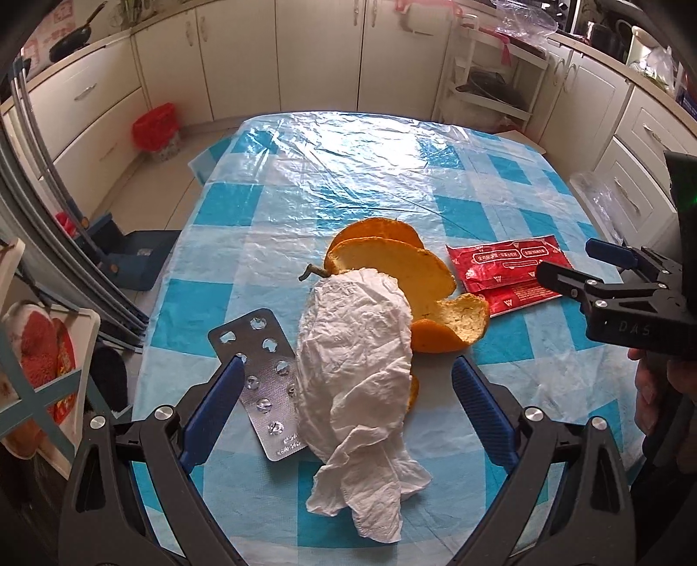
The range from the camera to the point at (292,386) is 5.8 in.
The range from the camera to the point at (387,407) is 4.2 in.
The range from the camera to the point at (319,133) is 11.9 in.
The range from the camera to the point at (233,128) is 45.2 in.
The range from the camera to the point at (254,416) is 5.3 in.
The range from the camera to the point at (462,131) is 13.3 in.
